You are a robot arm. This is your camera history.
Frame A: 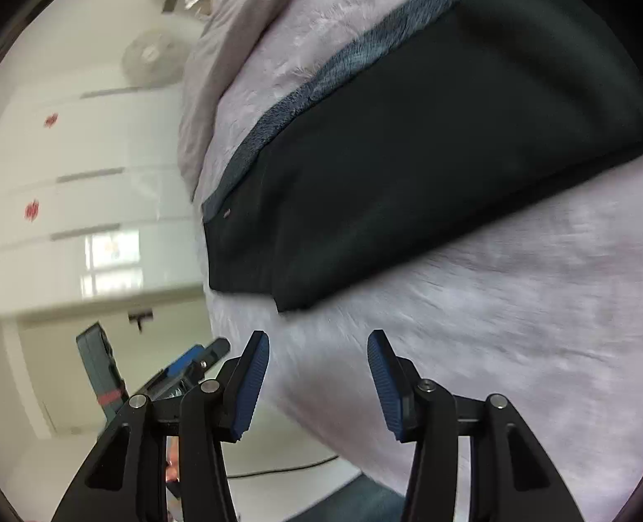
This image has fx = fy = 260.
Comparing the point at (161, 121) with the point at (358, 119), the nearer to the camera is the point at (358, 119).
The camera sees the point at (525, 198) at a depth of 9.9 cm.
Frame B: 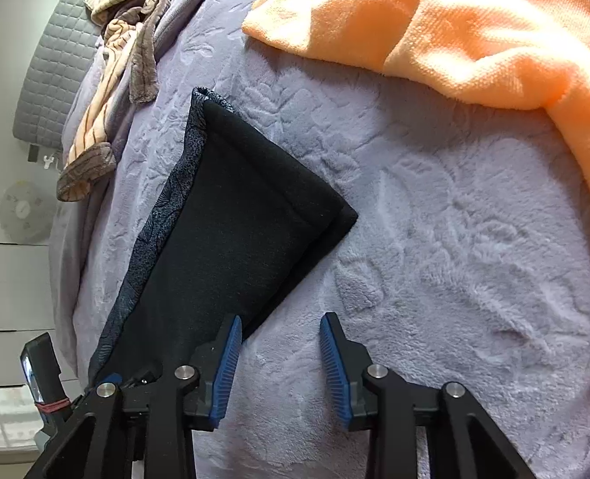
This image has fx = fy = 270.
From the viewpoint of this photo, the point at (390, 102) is 11.6 cm away.
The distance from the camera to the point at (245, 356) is 16.1 cm.
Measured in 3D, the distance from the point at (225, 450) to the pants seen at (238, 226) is 18.7 cm.
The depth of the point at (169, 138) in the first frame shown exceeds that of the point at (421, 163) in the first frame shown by 118.5 cm.
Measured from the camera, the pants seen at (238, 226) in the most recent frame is 16.8 cm away.
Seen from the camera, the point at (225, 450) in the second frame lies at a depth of 16.9 cm.
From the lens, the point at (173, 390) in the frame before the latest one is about 21.4 cm away.
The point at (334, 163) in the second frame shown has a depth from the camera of 13.6 cm.
